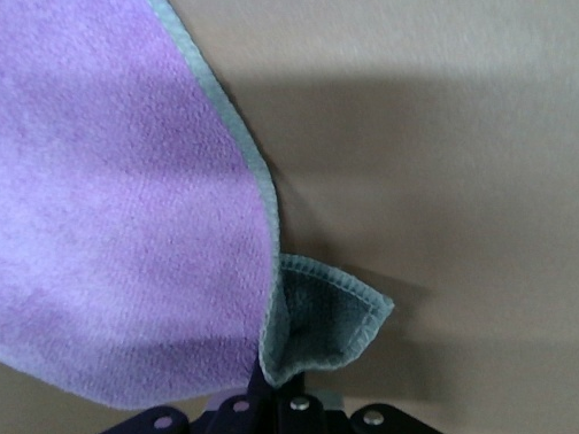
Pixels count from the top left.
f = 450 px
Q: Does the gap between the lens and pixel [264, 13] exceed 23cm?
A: nope
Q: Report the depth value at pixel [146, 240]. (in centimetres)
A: 15.6cm
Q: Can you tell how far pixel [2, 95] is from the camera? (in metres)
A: 0.154m
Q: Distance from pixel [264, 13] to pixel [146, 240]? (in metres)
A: 0.085m
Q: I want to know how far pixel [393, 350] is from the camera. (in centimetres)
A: 15.5cm
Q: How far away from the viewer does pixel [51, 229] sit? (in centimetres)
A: 16.2cm
